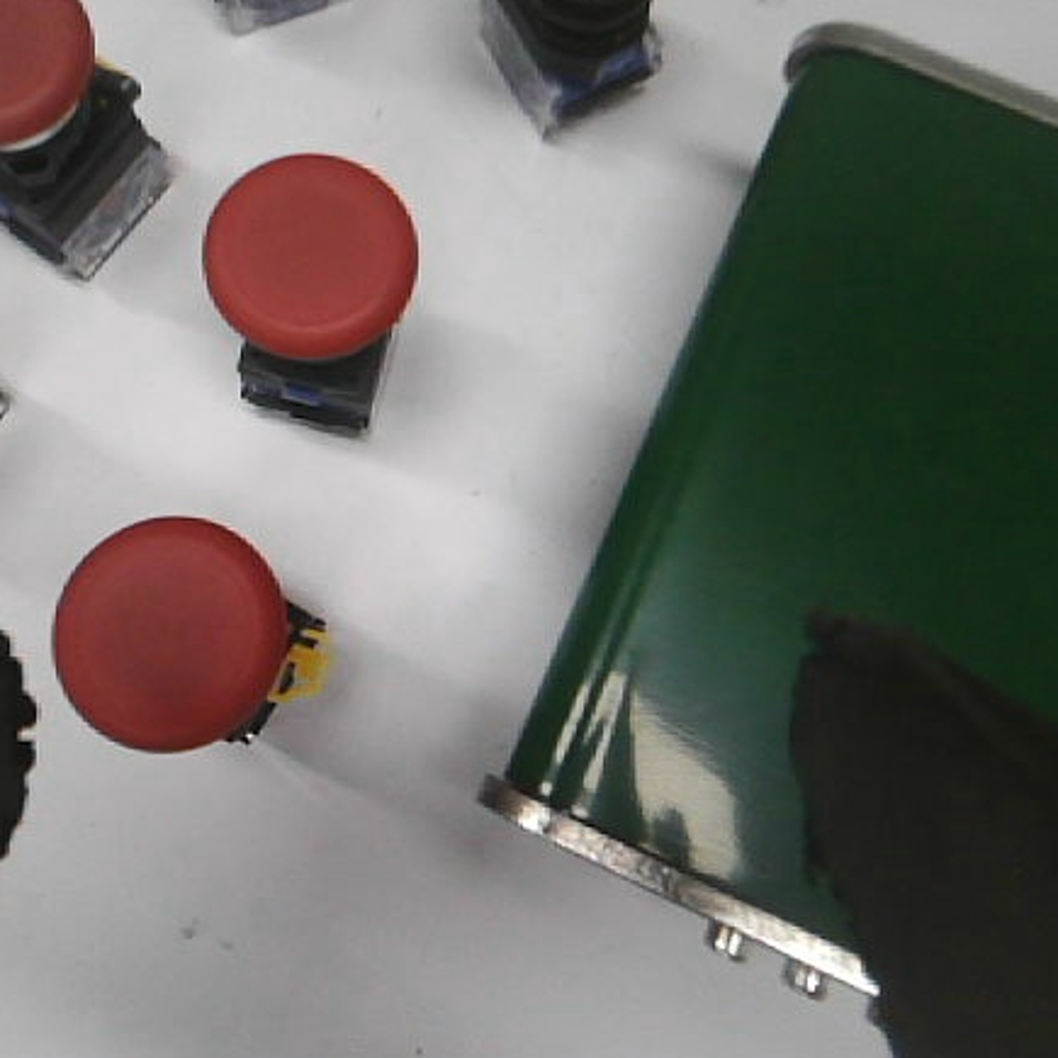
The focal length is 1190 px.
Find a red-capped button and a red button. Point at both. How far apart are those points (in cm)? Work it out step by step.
Red-capped button: pixel (312, 239), depth: about 21.0 cm
Red button: pixel (171, 616), depth: about 19.7 cm
Difference in the image plane: about 6.8 cm
Depth difference = 21.0 - 19.7 = 1.3 cm
Distance = sqrt(difference in the image plane^2 + depth difference^2) = sqrt(6.8^2 + 1.3^2) = 6.9 cm
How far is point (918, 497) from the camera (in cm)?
20.8
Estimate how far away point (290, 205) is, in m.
0.211
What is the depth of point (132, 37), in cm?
29.9
